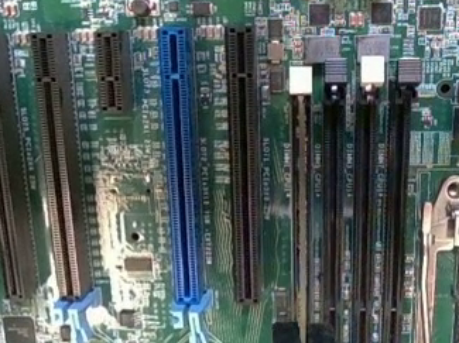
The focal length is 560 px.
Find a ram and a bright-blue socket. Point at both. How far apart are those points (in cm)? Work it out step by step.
Ram: pixel (300, 216), depth ≈ 18.2 cm
Bright-blue socket: pixel (175, 158), depth ≈ 17.4 cm
Difference across the image ≈ 4.4 cm
Depth difference = 18.2 - 17.4 = 0.8 cm
Distance = sqrt(difference across the image^2 + depth difference^2) = sqrt(4.4^2 + 0.8^2) = 4.5 cm
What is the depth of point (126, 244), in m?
0.193
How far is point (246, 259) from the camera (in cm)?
18.3
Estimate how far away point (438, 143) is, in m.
0.175
